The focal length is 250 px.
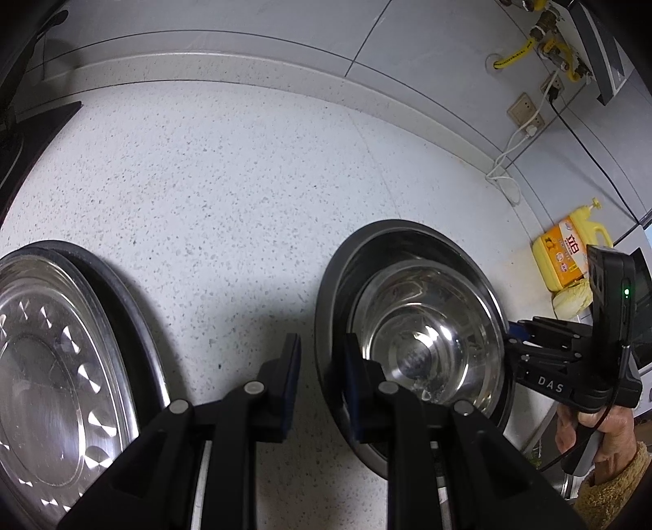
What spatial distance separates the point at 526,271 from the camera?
0.39 m

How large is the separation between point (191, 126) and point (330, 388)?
270mm

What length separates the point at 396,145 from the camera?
36.0cm

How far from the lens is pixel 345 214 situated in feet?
0.73

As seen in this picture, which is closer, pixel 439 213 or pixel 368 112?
pixel 439 213

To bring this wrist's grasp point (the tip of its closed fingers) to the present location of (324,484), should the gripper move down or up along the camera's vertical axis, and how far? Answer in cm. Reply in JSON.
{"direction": "down", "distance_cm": 9.1}

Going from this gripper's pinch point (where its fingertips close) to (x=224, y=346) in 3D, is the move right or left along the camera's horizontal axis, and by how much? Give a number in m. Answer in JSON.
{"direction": "left", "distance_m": 0.056}

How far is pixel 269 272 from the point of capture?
16.5 centimetres

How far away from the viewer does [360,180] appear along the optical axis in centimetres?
26.1

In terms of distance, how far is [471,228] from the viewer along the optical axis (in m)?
0.33

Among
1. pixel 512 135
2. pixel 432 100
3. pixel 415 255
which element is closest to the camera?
pixel 415 255

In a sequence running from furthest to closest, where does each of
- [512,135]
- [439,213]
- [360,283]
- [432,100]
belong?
[512,135] → [432,100] → [439,213] → [360,283]

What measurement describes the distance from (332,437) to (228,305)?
4.06 inches

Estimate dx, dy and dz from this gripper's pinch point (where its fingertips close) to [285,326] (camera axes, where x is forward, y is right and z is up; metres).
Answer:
(0.022, -0.023, 0.003)

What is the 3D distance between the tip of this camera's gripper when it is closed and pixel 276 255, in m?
0.07

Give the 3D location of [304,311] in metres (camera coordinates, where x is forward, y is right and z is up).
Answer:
(0.163, -0.012, -0.024)

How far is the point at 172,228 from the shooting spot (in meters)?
0.15

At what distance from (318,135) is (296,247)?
178mm

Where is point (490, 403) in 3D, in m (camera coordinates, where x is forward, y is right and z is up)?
(0.130, 0.119, -0.090)

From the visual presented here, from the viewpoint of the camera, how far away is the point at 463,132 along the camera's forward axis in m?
0.46

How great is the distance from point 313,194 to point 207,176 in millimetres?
96

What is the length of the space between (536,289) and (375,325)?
0.47 m

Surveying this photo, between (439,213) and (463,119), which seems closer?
(439,213)

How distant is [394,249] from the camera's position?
0.17 meters

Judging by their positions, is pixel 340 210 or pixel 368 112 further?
pixel 368 112

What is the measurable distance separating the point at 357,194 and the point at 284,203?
0.281 feet

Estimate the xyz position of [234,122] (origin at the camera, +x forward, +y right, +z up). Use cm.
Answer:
(23.0, -9.9, 17.1)
